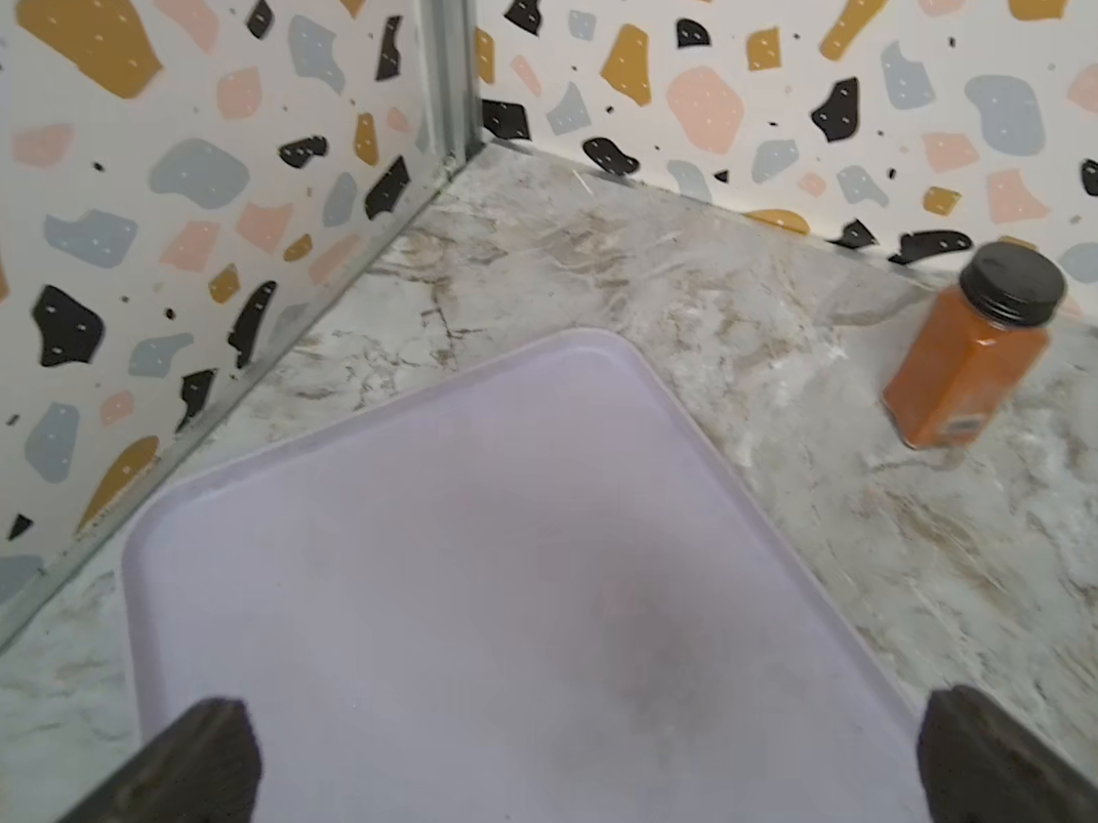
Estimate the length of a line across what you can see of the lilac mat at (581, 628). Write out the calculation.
Real size ≈ 30.6 cm
Endpoints: (128, 628), (848, 628)
Size in the image = 848 - 128 = 720 px
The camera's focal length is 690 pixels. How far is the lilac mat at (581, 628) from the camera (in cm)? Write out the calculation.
Depth = focal length · real size / size in the image = 690 · 30.6 / 720 = 29.3 cm
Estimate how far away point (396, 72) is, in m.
0.475
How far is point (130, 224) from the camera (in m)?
0.332
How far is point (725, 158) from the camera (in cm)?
50.1
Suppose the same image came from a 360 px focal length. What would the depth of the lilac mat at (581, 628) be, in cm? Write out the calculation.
Depth = focal length · real size / size in the image = 360 · 30.6 / 720 = 15.3 cm
